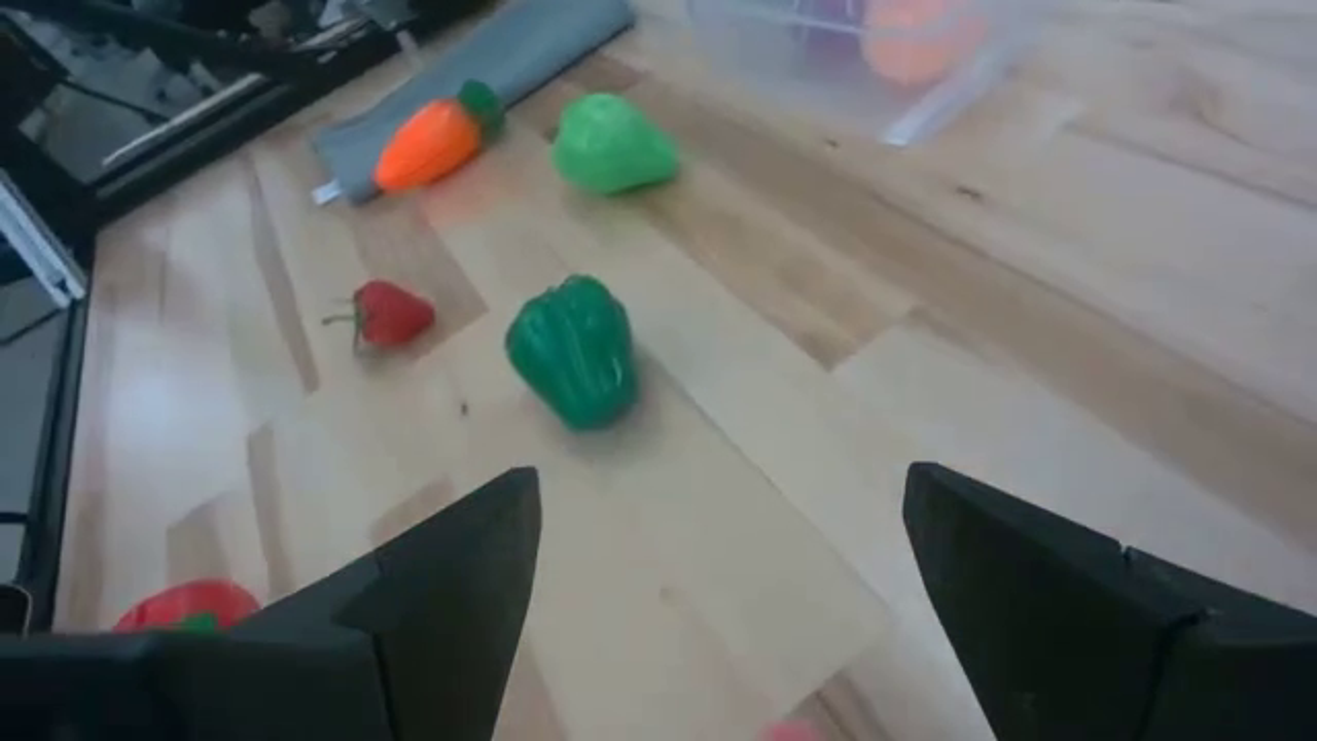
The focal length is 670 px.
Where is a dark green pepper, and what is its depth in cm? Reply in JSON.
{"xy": [568, 332], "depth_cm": 24.1}
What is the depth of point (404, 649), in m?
0.06
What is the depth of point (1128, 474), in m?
0.19
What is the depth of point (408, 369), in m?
0.32
